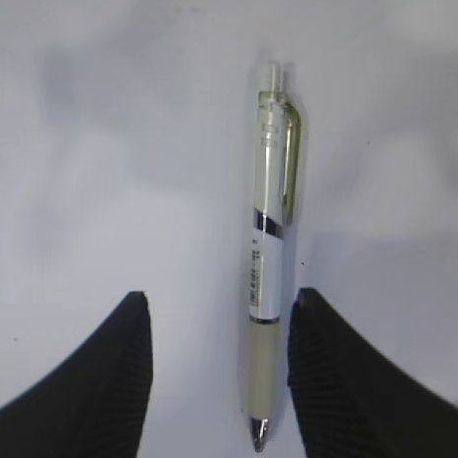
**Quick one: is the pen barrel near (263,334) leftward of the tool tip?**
no

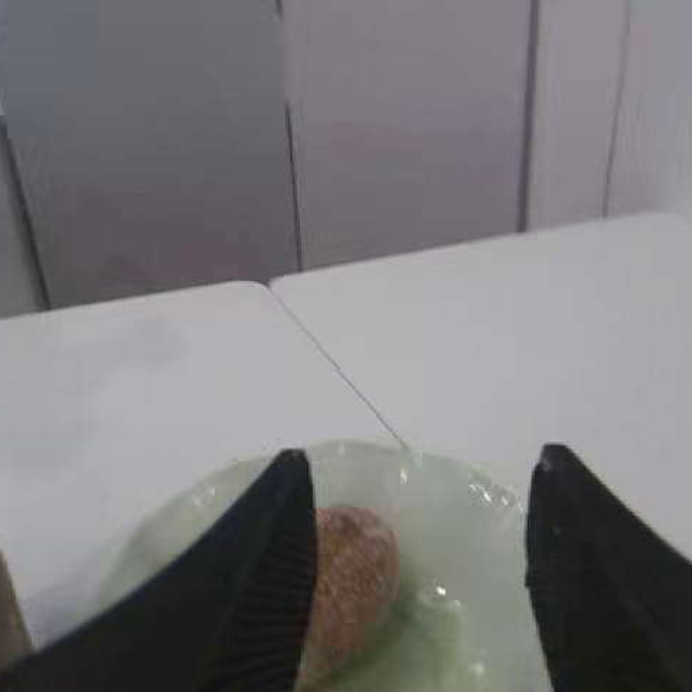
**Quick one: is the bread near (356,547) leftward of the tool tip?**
yes

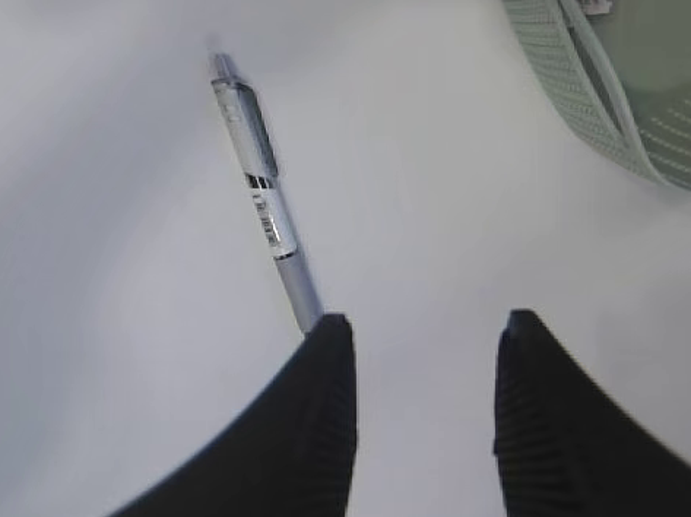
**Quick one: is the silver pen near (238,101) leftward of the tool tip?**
yes

